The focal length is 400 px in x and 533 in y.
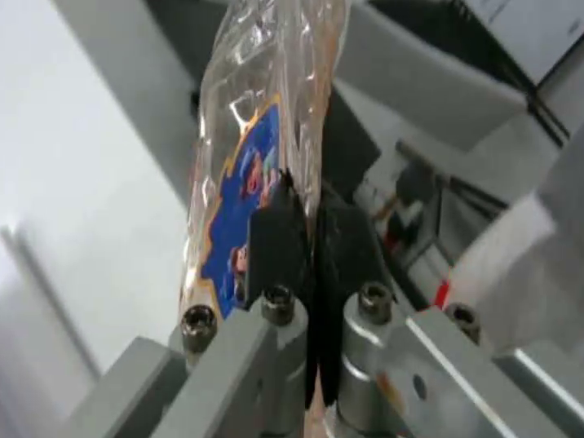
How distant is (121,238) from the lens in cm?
101.5

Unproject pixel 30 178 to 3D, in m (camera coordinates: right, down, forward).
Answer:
(-0.799, -0.093, 1.153)

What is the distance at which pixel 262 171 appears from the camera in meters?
0.150

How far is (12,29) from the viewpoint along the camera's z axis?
1.108 meters

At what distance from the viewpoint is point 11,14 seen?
1.104 metres

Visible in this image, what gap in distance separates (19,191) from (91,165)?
14.36 inches

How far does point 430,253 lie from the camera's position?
1996 millimetres

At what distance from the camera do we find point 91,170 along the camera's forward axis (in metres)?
1.018

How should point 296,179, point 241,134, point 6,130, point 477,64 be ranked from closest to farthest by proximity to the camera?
point 296,179, point 241,134, point 6,130, point 477,64

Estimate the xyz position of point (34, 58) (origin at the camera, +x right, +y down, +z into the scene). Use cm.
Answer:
(-75.5, -35.4, 109.8)

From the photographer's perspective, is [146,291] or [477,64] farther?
[477,64]

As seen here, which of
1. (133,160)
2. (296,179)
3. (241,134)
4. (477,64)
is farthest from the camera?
(477,64)

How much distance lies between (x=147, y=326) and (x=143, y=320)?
0.018m

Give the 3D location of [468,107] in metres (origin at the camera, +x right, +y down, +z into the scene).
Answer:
(0.731, -0.349, 1.672)

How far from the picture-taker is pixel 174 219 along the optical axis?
3.116 feet

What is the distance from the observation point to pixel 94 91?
100.4cm

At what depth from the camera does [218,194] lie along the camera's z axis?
0.167 m

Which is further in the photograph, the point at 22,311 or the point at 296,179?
the point at 22,311

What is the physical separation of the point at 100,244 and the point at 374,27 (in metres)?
1.088

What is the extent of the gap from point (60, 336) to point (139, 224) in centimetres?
37.1

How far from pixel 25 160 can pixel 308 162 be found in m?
1.319

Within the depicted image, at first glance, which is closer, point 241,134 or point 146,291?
point 241,134

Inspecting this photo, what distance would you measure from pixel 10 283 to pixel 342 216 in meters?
1.307
